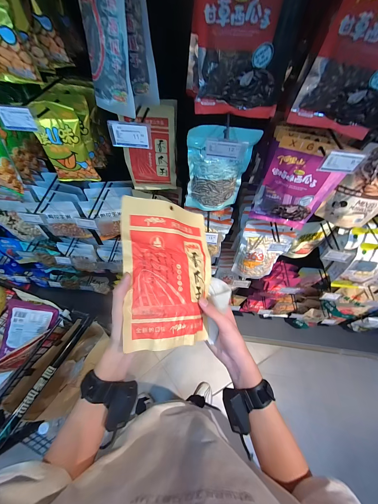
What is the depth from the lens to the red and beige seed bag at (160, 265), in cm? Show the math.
Opposite edges: (161, 200), (164, 350)
Actual span across the view ≈ 27.5 cm
Span in the image = sqrt((164 - 161)^2 + (350 - 200)^2) = 150 px
Focal length ≈ 210 px
Depth = focal length * actual span / span in the image = 210 * 27.5 / 150 = 38.5 cm
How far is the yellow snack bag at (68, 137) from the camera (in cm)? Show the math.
Opposite edges: (53, 93), (69, 182)
Actual span across the view ≈ 23.4 cm
Span in the image = sqrt((69 - 53)^2 + (182 - 93)^2) = 90 px
Depth = focal length * actual span / span in the image = 210 * 23.4 / 90 = 54.6 cm
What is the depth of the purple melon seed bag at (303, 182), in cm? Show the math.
Opposite edges: (319, 142), (284, 224)
Actual span across the view ≈ 24.1 cm
Span in the image = sqrt((319 - 284)^2 + (224 - 142)^2) = 89 px
Depth = focal length * actual span / span in the image = 210 * 24.1 / 89 = 56.9 cm
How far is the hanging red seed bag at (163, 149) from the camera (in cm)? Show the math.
Opposite edges: (149, 107), (149, 190)
Actual span across the view ≈ 24.1 cm
Span in the image = 190 - 107 = 83 px
Depth = focal length * actual span / span in the image = 210 * 24.1 / 83 = 61.0 cm
